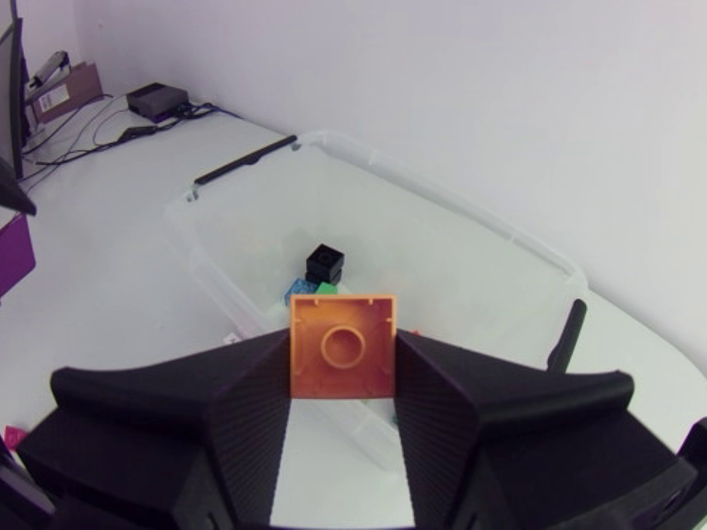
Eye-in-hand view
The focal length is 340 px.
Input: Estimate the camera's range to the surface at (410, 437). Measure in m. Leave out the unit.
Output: 0.077
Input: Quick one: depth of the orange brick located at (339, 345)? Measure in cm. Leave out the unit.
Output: 10.0
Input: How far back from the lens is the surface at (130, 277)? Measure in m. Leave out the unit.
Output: 0.390
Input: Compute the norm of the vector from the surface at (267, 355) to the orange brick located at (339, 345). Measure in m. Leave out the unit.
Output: 0.032
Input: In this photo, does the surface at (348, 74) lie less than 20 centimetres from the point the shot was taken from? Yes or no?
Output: no
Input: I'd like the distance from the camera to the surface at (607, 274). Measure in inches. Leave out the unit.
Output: 16.2
